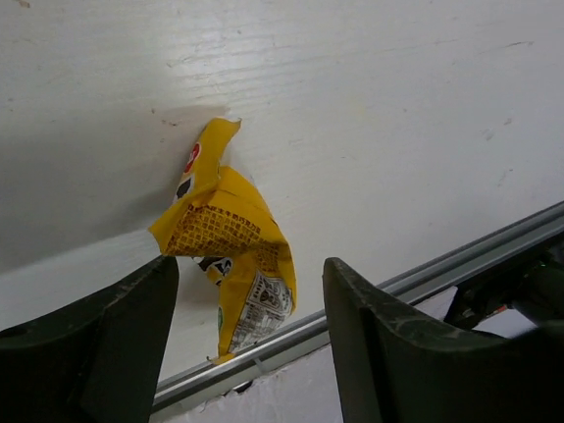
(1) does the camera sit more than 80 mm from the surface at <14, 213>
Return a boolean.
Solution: true
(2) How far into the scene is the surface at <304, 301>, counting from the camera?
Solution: 251 mm
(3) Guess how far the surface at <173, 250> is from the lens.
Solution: 128 mm
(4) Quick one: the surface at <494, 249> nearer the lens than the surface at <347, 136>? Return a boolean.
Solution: false
